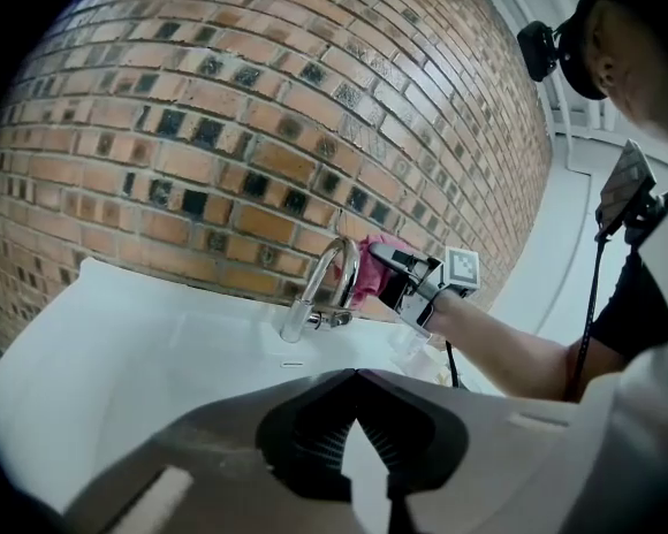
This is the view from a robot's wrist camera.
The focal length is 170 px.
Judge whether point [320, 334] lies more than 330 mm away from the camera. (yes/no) yes
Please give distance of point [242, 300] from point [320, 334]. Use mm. 204 mm
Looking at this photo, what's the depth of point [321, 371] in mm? 345 mm
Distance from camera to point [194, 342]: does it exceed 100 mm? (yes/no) yes
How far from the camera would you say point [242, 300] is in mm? 364 mm
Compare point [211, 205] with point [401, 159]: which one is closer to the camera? point [211, 205]
